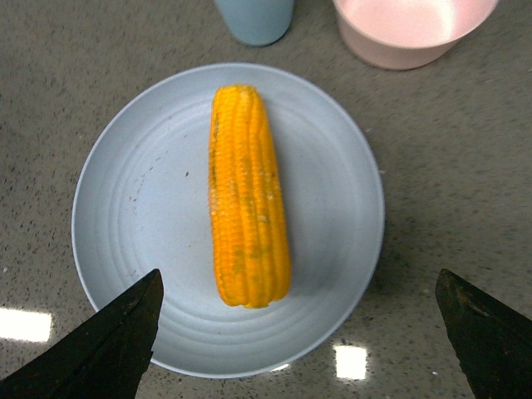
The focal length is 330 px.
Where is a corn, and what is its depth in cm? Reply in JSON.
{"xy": [250, 243], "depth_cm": 19.9}
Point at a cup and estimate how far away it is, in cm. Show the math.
Pixel: (258, 22)
Endpoints: (225, 23), (289, 23)
Size in the image = 289 - 225 = 64 px
Actual size ≈ 5.3 cm
Distance from the camera = focal length × actual size / size in the image = 330 × 5.3 / 64 = 27.3 cm
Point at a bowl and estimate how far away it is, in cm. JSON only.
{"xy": [391, 33], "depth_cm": 27.3}
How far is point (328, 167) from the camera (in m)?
0.25
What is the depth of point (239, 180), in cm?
20.9
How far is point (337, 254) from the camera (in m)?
0.23
